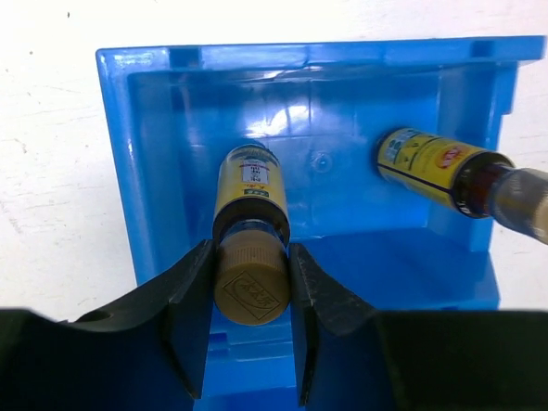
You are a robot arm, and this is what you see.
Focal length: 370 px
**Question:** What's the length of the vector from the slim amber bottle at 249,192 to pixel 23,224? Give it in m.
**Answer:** They're about 0.207 m apart.

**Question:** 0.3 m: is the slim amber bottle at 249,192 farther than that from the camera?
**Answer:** No

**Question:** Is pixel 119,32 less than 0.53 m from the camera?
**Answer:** Yes

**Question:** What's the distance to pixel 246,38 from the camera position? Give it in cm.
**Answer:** Looks like 25.5 cm.

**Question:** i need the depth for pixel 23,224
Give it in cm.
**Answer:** Looks like 27.0 cm.

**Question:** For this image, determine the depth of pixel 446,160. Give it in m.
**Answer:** I'd say 0.207 m.

